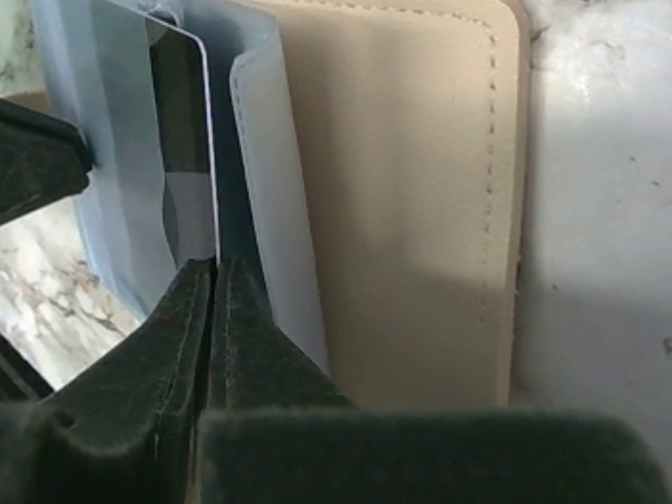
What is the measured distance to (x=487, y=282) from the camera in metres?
0.12

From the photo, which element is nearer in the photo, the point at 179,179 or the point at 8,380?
the point at 179,179

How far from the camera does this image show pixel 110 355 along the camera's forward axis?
94 mm

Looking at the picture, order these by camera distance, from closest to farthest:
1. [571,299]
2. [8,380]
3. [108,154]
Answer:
[571,299] → [108,154] → [8,380]

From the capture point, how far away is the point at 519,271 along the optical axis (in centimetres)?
11.2

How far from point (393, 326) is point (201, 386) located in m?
0.06

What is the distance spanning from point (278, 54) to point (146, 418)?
67mm

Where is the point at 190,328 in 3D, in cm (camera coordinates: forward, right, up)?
(10.5, -2.0, -1.1)

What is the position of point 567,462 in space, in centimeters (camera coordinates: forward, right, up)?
(3.5, 1.0, -0.9)

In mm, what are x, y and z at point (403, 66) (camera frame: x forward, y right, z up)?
(107, 9, 26)

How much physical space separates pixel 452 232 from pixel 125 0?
83 mm

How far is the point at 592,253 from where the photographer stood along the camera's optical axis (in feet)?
0.33

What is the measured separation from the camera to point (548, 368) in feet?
0.38

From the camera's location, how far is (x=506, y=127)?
3.97 inches

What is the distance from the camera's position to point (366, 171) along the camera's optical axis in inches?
4.99

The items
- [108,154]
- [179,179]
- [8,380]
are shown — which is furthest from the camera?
[8,380]

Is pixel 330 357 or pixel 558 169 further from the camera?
pixel 330 357

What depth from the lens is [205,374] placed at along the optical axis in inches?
3.63

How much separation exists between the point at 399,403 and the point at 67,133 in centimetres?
10.8

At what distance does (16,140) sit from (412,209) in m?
0.11

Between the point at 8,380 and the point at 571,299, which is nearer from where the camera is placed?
the point at 571,299

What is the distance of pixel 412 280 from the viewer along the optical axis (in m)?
0.13

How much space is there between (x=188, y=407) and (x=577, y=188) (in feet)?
0.18
